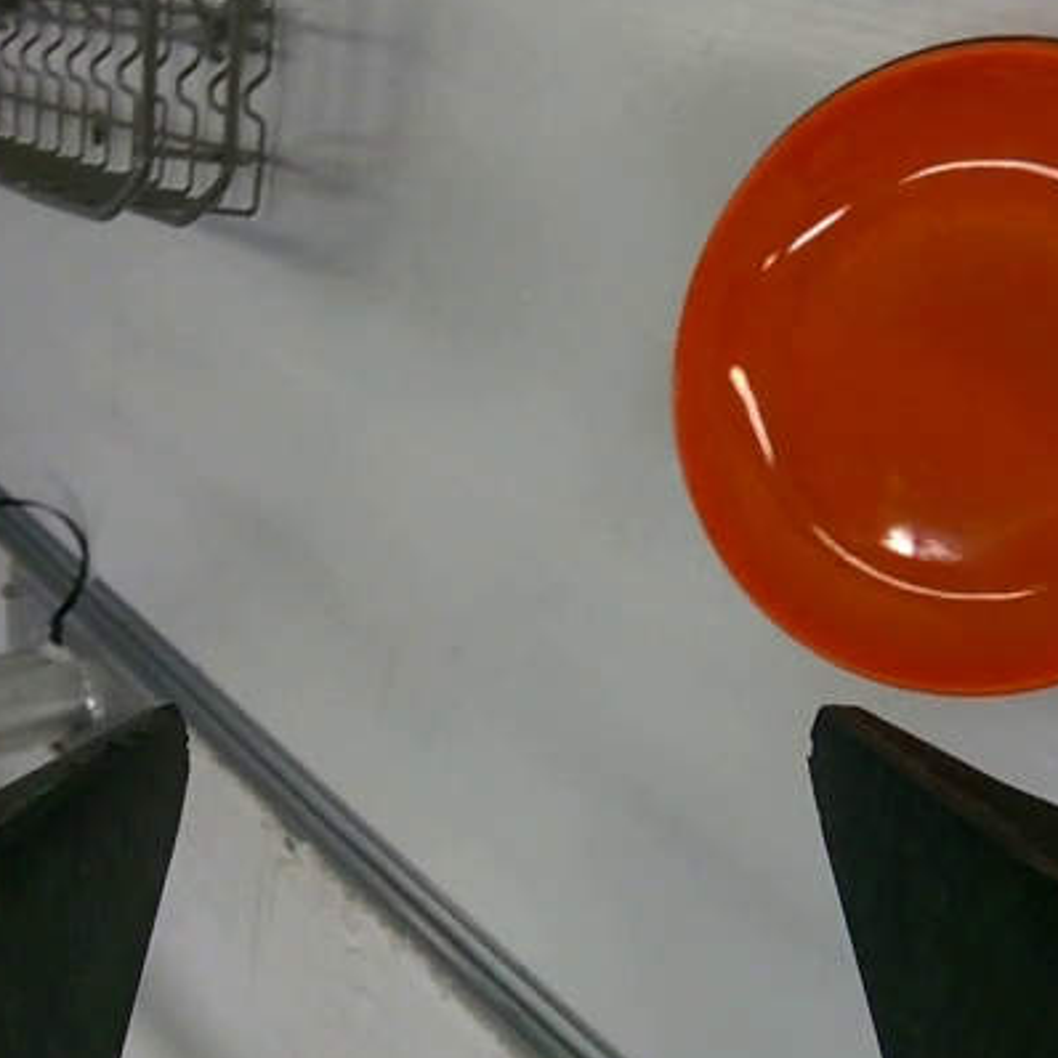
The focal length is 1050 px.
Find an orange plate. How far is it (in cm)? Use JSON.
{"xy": [1000, 336], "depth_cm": 26.4}
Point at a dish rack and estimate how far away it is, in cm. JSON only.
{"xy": [89, 67], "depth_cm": 56.0}
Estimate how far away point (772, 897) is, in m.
0.350
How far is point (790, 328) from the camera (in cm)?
29.8
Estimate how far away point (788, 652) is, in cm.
33.1
